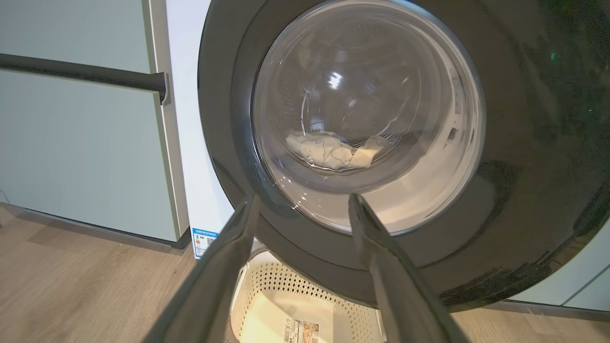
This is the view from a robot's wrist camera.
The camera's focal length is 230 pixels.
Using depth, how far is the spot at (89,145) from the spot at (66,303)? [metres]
0.398
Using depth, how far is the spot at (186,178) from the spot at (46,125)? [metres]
0.301
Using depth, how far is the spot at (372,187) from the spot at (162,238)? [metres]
0.537
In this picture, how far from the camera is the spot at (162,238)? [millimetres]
592
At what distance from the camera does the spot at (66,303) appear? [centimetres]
51.6
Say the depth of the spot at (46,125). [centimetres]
44.4
